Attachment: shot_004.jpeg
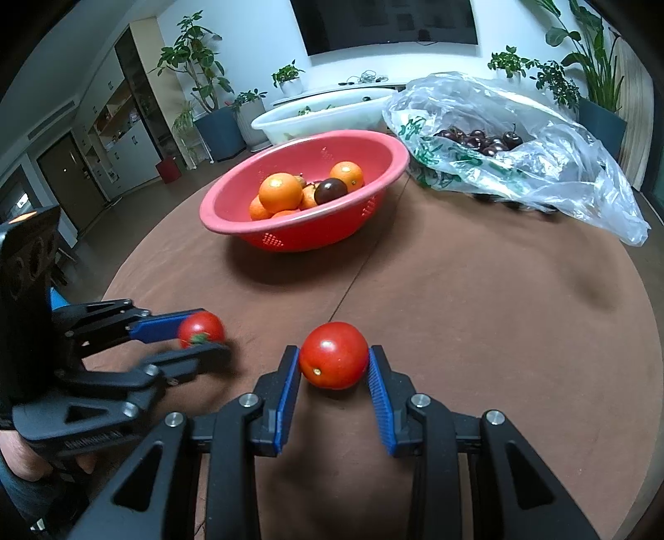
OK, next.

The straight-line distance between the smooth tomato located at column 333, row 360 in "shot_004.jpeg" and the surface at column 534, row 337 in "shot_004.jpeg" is 128mm.
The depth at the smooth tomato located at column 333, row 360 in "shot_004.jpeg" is 105mm.
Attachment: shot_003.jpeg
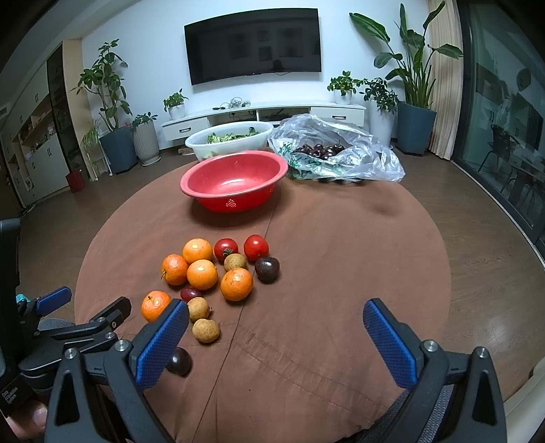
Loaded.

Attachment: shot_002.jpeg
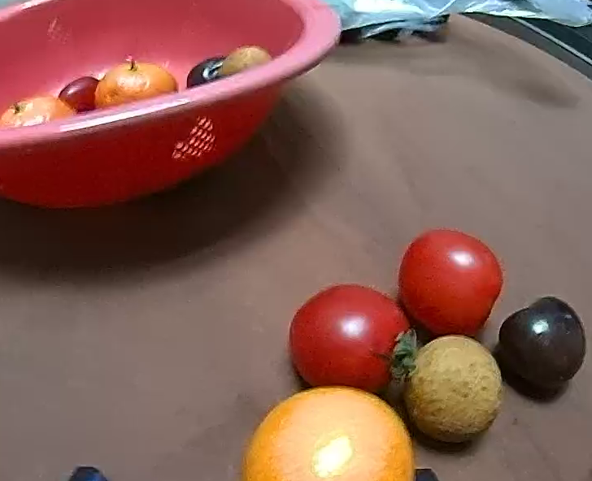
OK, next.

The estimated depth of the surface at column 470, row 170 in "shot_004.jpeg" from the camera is 177mm.
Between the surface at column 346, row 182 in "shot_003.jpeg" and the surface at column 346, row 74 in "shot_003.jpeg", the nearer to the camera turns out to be the surface at column 346, row 182 in "shot_003.jpeg".
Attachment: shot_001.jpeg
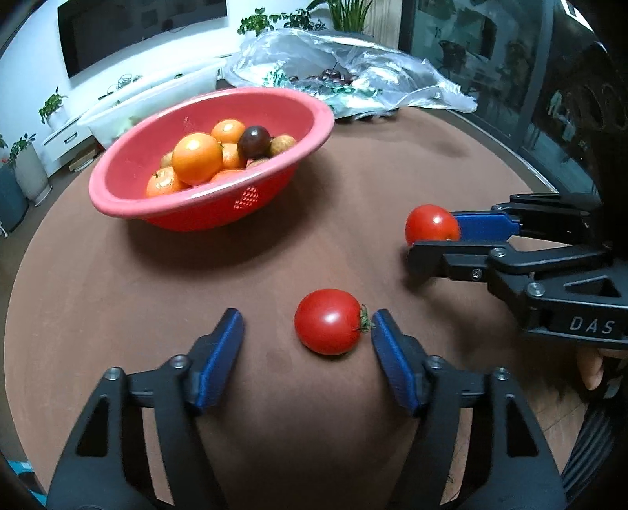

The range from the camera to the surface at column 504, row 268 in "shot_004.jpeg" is 161mm.
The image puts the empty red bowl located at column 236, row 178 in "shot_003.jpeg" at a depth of 458mm.
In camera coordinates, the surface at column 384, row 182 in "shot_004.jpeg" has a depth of 158mm.
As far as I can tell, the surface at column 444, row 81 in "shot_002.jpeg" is 344mm from the camera.
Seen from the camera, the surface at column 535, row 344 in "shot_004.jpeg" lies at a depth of 118mm.
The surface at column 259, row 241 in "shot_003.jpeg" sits 265mm from the camera.
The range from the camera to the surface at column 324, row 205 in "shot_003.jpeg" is 368mm.
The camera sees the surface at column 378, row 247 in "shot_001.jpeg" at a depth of 183mm.
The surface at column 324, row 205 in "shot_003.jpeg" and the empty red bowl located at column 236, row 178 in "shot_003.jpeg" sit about 201mm from each other.
